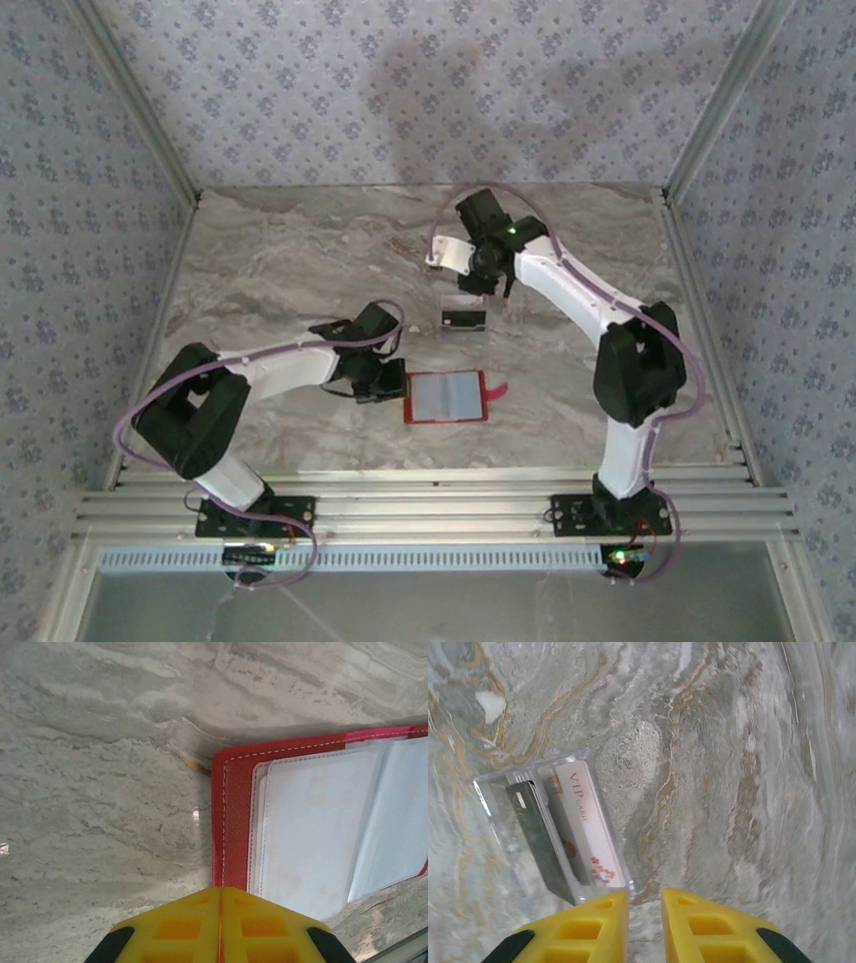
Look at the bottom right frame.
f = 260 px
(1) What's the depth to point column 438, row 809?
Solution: 18.1 cm.
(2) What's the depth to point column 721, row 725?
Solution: 25.2 cm.
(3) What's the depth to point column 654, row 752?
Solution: 23.2 cm.
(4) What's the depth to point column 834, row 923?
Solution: 34.9 cm.
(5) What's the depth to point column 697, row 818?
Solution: 25.5 cm.
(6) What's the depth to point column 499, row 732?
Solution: 18.8 cm.
